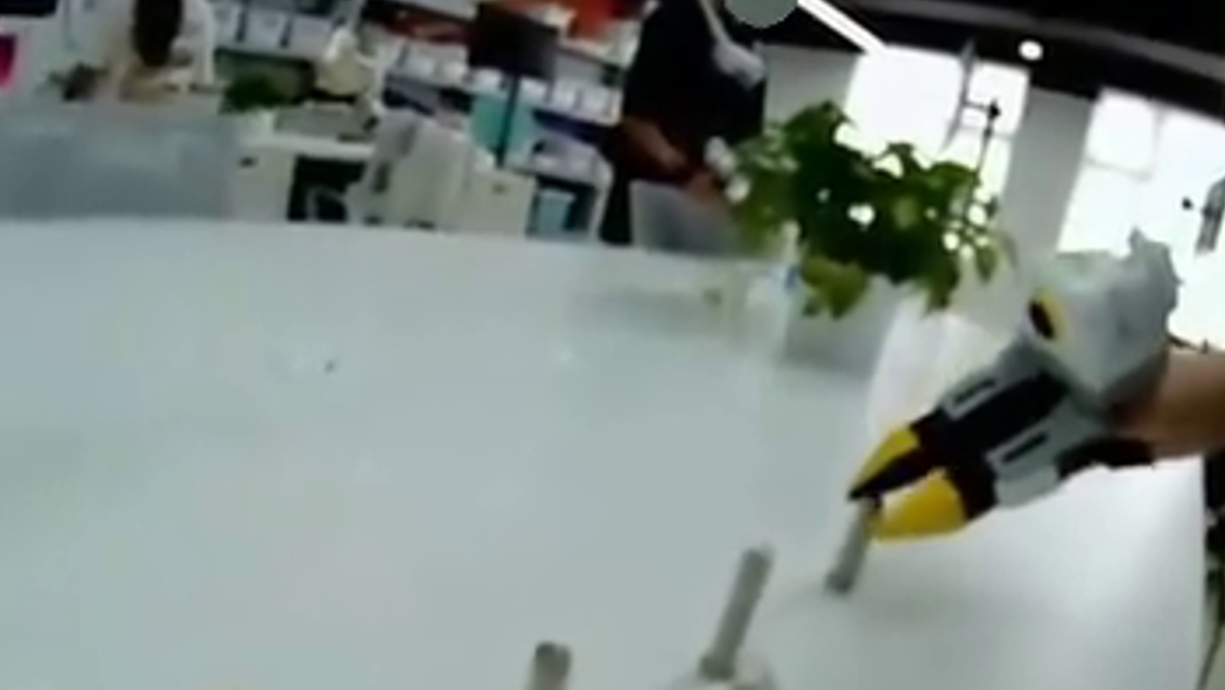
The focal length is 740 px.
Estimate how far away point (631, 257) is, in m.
1.481
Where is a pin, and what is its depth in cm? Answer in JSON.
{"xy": [754, 565], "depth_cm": 28.1}
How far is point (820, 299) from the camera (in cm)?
90.4
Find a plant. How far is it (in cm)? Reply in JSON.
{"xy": [894, 215], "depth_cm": 87.5}
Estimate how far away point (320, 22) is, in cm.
412.4
